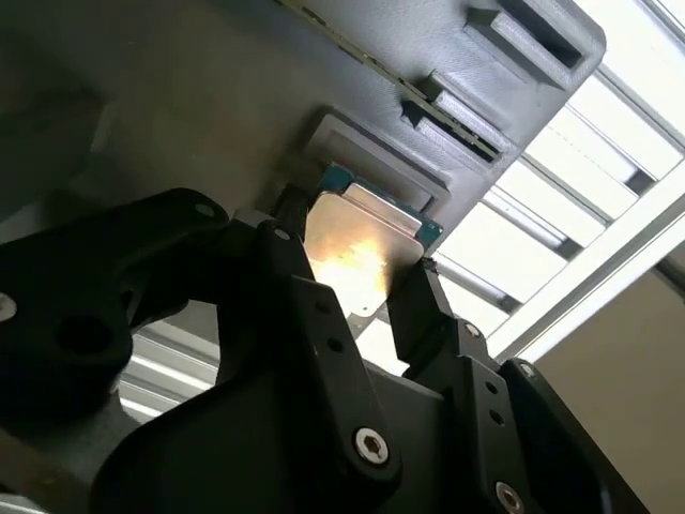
(1) Is the distance from the camera to the spot at (232, 64) smaller than the distance from the camera to the spot at (518, 246)?
Solution: Yes
(2) Tell me: the spot at (482, 163) or the spot at (546, 462), which is nearer the camera?
Solution: The spot at (546, 462)
(3) For the log: distance between the spot at (450, 25) and the cpu seen at (362, 252)? No need to be exact.
Solution: 3 inches
(4) Is the cpu seen at (362, 252) nearer than 14 inches to the camera or not?
Solution: Yes
(5) The spot at (487, 60) and the spot at (138, 215): which one is nearer to the camera?
Solution: The spot at (138, 215)
(6) Range to the grey fixture plate seen at (214, 95)? No need to be exact.
Solution: 6 inches
